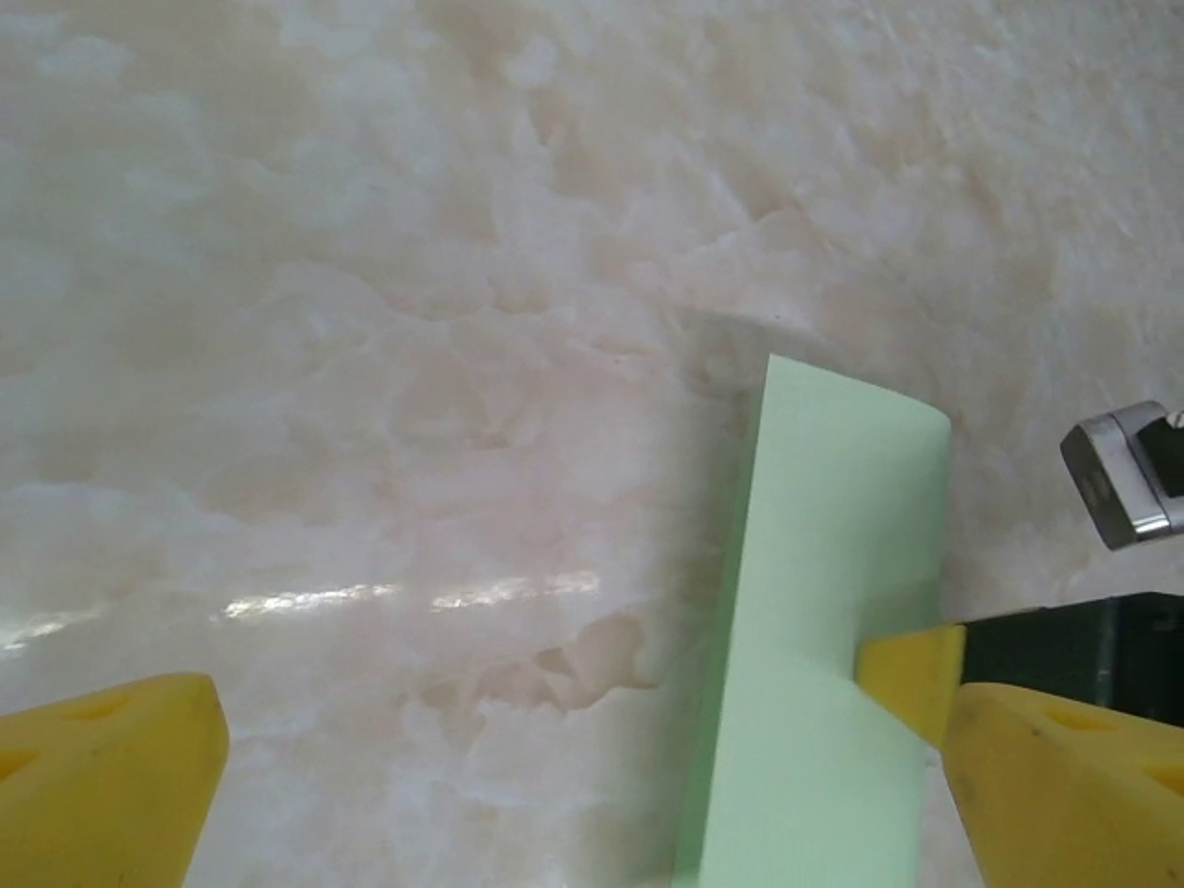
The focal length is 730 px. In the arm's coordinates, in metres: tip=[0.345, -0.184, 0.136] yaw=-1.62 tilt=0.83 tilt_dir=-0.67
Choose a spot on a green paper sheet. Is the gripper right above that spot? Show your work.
Green paper sheet: pixel (807, 777)
Spot straight below the gripper: (344, 648)
Offset right in the picture ≈ 0.122 m
Offset up in the picture ≈ -0.038 m
Picture right, in the arm's axes = (cos(yaw), sin(yaw)) = (cos(-1.62), sin(-1.62)) = (-0.049, -0.999)
Picture up, in the arm's axes = (-sin(yaw), cos(yaw)) = (0.999, -0.049)
Move = offset right × picture right + offset up × picture up = 0.122 × (-0.049, -0.999) + (-0.038) × (0.999, -0.049) = (-0.044, -0.120) m
Goal = tip + move = (0.345, -0.184) + (-0.044, -0.120) = (0.301, -0.304) m
Length of the move = √((-0.044)² + (-0.120)²) = 0.128 m
Lined up (within 0.02 m)? 0.128 ≥ 0.02, so no
